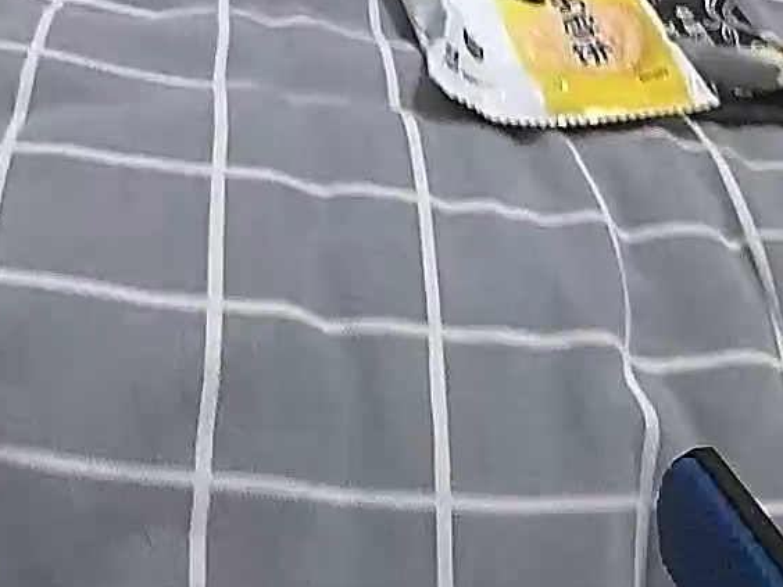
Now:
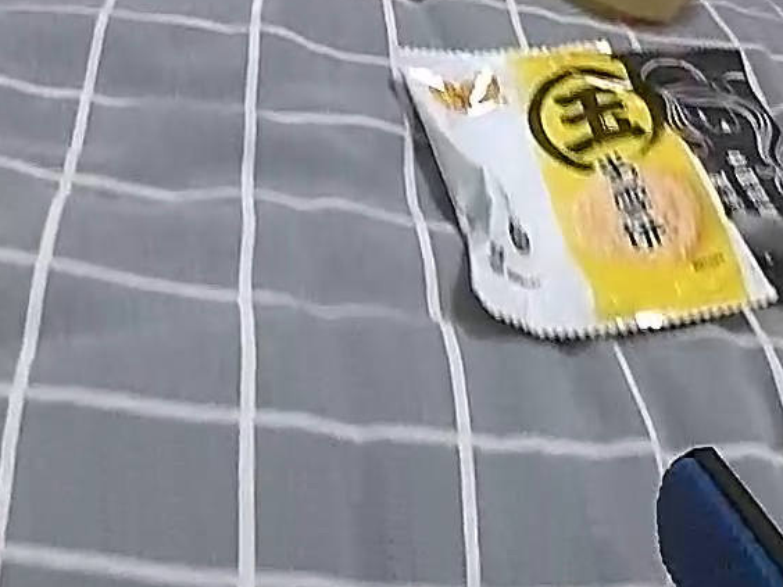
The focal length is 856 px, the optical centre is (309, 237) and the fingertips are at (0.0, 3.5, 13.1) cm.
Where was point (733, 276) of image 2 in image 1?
[677, 85]
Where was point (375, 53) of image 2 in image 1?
out of view
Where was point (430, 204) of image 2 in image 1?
[392, 28]
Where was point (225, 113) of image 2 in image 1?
out of view
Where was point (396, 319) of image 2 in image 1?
[359, 112]
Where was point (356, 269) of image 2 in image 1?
[322, 72]
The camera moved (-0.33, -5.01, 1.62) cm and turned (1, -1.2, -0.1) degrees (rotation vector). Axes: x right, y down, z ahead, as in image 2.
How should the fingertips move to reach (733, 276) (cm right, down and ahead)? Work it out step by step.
In image 1: (677, 85)
Lens distortion: too large to triangulate
Depth by eye ≈ 21.2 cm
Right of the camera ≈ 11.5 cm
Down from the camera ≈ 1.1 cm
From the fingertips = (right, down, depth) - fingertips = (11.5, 1.1, 21.2) - (0.0, 3.5, 13.1) = (11.5, -2.4, 8.1) cm
Would closing now pinch that exact spot? no
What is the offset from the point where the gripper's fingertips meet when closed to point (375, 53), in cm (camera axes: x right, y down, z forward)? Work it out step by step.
In image 1: out of view, so can't triangulate
Depth by eye ≈ 27.8 cm
Right of the camera = (x - centre x) · depth / focal length = (375 - 309) · 27.8 / 856 = 2.1 cm
Down from the camera = (y - centre y) · depth / focal length = (53 - 237) · 27.8 / 856 = -6.0 cm
From the fingertips = (right, down, depth) - fingertips = (2.1, -6.0, 27.8) - (0.0, 3.5, 13.1) = (2.1, -9.5, 14.7) cm
Would closing now pinch that exact spot? no
